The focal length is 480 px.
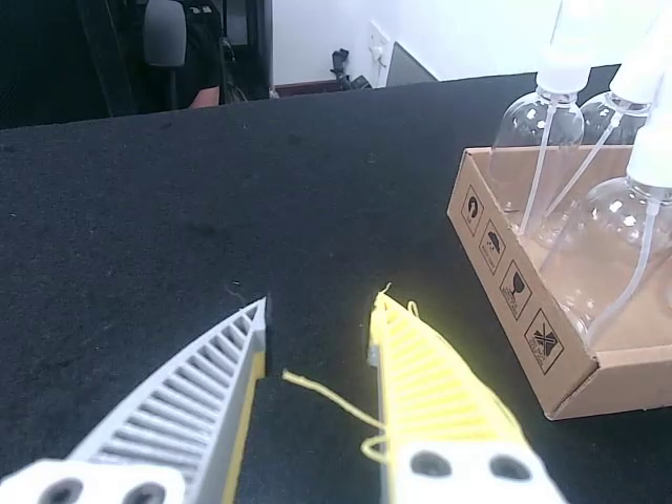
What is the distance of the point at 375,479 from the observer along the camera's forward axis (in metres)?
0.208

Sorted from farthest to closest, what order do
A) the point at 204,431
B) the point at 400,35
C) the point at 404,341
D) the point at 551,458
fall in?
the point at 400,35 > the point at 551,458 > the point at 404,341 > the point at 204,431

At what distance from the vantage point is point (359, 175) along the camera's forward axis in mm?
374

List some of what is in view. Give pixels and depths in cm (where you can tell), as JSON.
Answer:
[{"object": "loose yellow thread", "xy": [341, 402]}, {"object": "box", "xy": [517, 295], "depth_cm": 24.1}]

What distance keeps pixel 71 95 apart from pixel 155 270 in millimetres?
428

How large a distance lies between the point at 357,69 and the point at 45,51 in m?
1.047

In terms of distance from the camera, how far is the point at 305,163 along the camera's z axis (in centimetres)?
38.3

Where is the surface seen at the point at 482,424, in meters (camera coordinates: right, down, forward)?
(0.028, 0.032, 0.085)

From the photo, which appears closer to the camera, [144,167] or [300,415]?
[300,415]

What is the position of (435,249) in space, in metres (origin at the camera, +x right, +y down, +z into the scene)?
(0.075, 0.003, 0.318)

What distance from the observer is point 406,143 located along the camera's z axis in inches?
16.31

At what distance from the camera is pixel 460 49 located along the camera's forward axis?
40.94 inches

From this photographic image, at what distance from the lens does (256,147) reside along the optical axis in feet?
1.292

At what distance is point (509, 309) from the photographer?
9.97 inches

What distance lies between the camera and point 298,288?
28.6cm

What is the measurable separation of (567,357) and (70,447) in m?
0.217

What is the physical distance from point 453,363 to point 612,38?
81.4 cm

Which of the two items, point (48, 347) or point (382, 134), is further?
point (382, 134)
